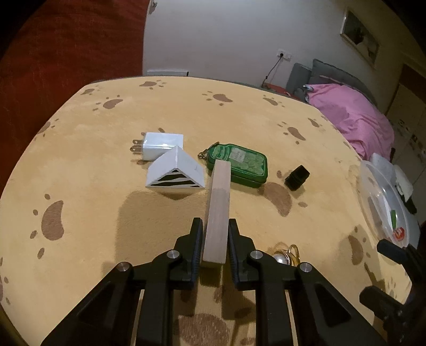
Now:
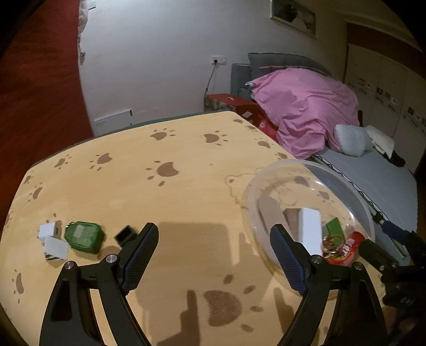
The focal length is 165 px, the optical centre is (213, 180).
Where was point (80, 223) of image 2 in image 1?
[237, 146]
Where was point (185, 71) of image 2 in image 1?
[251, 54]
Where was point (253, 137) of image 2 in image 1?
[339, 136]
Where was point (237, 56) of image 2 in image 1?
[302, 57]
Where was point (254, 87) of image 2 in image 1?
[311, 92]
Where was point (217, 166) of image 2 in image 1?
[328, 147]
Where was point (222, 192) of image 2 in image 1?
[338, 168]
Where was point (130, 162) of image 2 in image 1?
[257, 112]
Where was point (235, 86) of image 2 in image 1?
[292, 84]
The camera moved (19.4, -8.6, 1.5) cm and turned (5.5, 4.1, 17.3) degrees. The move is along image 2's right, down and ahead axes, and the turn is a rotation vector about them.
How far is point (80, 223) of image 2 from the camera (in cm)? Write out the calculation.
Match in image 1: (237, 146)
Lens distortion: too large to triangulate
Estimated depth ~ 17.2 cm
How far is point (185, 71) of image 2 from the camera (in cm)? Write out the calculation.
Match in image 1: (251, 54)
Lens distortion: too large to triangulate
Estimated depth ~ 134.4 cm
